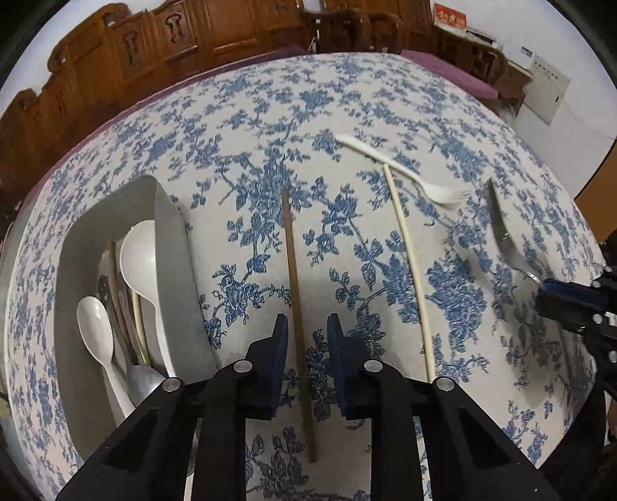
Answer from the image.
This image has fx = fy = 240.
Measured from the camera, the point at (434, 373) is 13 cm away.
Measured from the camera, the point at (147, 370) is 13 cm away.
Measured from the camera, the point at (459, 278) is 16 cm away.
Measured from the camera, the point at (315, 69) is 35 cm away.
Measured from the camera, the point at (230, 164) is 22 cm away.
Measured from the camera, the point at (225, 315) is 15 cm away.
